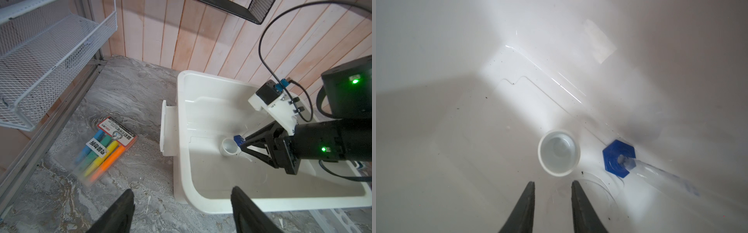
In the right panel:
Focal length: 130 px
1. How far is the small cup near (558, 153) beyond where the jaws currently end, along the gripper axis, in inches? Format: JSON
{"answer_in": 3}
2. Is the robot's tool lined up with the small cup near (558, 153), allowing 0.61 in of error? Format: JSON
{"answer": false}
